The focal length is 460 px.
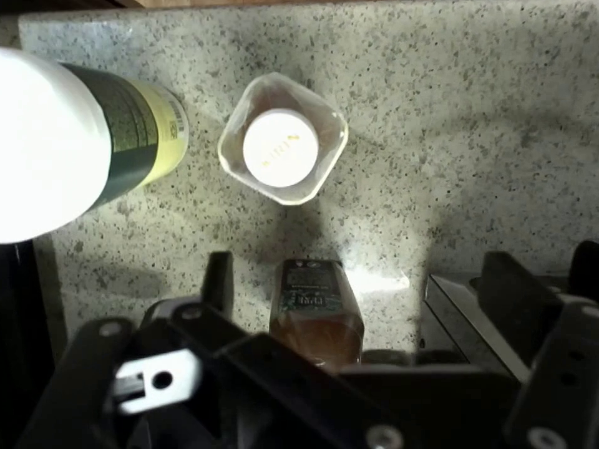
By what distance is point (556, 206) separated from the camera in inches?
16.41

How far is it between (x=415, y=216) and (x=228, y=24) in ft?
0.750

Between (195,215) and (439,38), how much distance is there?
0.831 ft

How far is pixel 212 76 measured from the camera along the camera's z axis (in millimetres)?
380

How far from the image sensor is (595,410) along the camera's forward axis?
79mm

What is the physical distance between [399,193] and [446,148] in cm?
5.4

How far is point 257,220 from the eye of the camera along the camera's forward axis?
0.410m

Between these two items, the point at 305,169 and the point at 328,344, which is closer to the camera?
the point at 305,169

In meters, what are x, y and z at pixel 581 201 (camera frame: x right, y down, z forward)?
(0.247, -0.020, 0.416)

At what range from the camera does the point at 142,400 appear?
0.366ft

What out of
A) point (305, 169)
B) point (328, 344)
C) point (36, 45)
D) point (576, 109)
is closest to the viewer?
point (305, 169)

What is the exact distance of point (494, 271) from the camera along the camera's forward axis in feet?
0.512

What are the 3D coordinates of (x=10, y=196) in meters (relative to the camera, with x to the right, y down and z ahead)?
(-0.122, -0.012, 0.187)

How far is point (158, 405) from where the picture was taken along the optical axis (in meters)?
0.114

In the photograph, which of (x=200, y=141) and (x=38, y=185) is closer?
(x=38, y=185)

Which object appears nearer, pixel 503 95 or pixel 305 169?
pixel 305 169

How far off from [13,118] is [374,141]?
0.929ft

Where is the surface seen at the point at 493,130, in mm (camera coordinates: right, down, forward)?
(164, -80, 398)

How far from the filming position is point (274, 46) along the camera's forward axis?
0.376m

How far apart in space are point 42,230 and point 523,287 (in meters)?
0.186

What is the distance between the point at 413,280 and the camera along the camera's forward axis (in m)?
0.429

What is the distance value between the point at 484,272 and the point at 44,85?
7.25 inches

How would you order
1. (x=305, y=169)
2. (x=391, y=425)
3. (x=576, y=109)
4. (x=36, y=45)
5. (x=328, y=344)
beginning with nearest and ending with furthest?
(x=391, y=425) < (x=305, y=169) < (x=328, y=344) < (x=36, y=45) < (x=576, y=109)
